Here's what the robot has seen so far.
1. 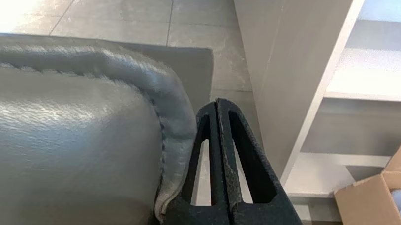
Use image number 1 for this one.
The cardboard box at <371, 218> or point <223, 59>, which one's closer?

The cardboard box at <371, 218>.

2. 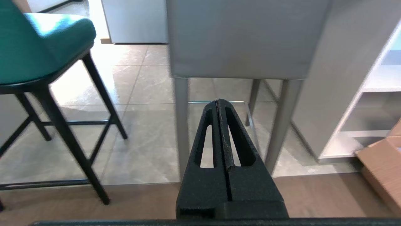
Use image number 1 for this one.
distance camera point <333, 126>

That's 1.12 meters.

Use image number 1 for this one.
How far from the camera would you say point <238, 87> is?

Depth: 1.45 meters.

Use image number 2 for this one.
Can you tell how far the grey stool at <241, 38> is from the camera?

I'd estimate 0.50 meters.

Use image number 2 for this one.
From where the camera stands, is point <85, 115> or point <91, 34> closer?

That would be point <91, 34>.

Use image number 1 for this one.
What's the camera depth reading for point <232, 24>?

Roughly 1.88 meters.

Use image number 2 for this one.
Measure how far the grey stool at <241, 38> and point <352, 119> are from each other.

0.99 meters

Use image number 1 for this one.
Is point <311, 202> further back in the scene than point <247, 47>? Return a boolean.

false

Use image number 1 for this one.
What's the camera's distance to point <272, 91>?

Estimated at 1.05 meters.

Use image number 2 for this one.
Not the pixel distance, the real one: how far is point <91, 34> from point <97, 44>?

Approximately 1.80 meters.

